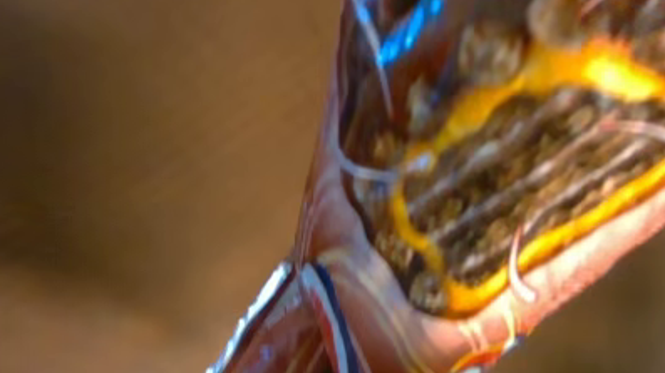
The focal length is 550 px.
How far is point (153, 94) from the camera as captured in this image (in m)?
0.219

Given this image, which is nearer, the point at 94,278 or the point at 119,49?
the point at 94,278

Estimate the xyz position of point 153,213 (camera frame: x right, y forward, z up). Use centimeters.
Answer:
(-6.7, 20.9, -1.0)

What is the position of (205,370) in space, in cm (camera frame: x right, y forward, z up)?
(-4.6, 20.4, -6.8)

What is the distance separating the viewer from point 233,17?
239mm

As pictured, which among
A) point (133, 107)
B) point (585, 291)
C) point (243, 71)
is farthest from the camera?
point (585, 291)

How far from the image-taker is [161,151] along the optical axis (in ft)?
0.706

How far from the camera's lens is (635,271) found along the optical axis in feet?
0.981

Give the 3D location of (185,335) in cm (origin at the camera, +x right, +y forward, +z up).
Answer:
(-5.4, 20.4, -5.5)

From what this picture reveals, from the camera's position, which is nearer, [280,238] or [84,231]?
[84,231]

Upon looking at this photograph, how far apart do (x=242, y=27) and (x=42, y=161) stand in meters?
0.096

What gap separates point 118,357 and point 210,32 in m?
0.133

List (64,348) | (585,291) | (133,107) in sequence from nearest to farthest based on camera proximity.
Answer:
(64,348) → (133,107) → (585,291)

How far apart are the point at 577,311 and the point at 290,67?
7.53 inches

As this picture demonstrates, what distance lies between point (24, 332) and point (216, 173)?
3.34 inches

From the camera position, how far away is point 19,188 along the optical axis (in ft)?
0.639

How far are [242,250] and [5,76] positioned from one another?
10.5cm

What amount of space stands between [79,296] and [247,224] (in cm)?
6.4

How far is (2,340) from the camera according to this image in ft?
0.601

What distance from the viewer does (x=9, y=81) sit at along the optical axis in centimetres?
20.1

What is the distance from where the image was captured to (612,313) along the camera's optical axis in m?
0.285

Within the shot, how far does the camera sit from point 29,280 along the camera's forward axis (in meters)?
0.190

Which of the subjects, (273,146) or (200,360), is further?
(273,146)
